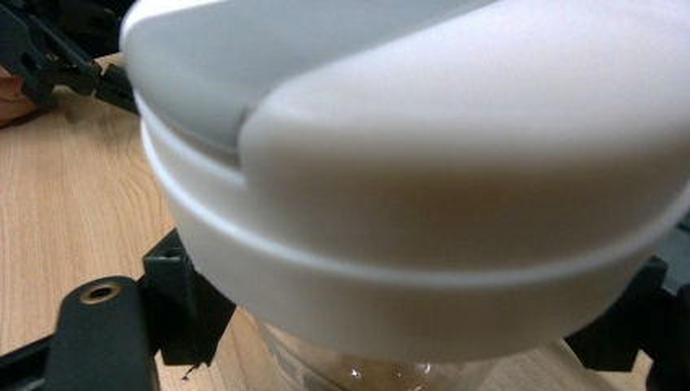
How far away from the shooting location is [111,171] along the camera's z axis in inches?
8.25

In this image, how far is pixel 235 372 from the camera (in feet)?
0.41

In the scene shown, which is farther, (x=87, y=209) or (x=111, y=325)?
(x=87, y=209)

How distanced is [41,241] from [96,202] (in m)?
0.03

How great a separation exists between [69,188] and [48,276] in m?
0.06

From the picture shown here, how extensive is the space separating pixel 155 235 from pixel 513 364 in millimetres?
165

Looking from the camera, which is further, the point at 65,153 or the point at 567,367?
the point at 65,153

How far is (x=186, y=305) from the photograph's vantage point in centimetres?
7.3

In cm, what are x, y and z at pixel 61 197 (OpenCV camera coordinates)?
(-15.8, 0.2, 19.6)

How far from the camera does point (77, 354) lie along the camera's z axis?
5.2 centimetres

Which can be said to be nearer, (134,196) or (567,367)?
(567,367)

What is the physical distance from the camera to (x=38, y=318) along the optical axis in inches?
5.69

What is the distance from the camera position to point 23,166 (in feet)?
0.71

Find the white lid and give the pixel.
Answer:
(422, 147)

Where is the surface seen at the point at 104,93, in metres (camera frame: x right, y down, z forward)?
(-0.148, -0.063, 0.217)

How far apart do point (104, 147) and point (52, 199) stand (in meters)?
0.05

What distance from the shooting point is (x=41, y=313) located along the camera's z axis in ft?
0.48

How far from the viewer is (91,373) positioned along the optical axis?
0.161 feet
